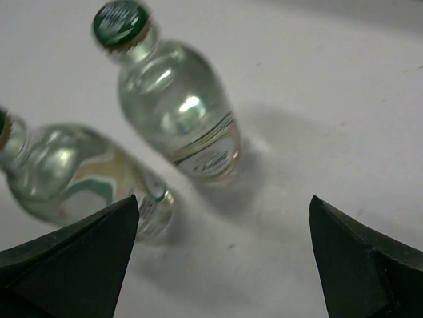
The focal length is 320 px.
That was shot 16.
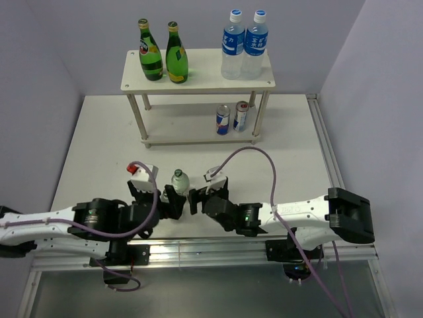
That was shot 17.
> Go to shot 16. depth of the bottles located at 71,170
about 17.2 centimetres
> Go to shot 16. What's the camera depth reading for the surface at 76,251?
about 9.4 centimetres
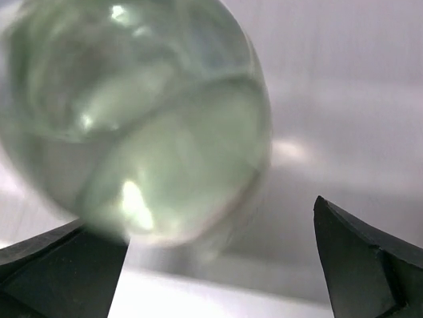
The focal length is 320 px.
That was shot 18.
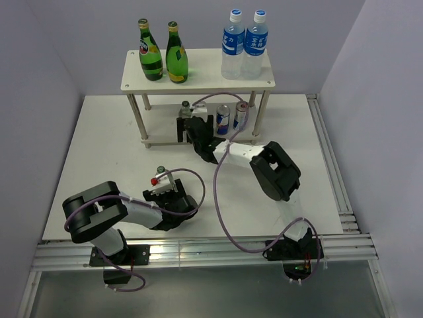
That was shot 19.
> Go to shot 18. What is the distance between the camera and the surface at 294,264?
about 15.4 centimetres
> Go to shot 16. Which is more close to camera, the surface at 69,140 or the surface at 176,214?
the surface at 69,140
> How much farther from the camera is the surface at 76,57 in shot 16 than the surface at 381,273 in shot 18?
31.2 centimetres
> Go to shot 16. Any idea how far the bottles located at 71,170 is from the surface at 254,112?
about 17.9 centimetres
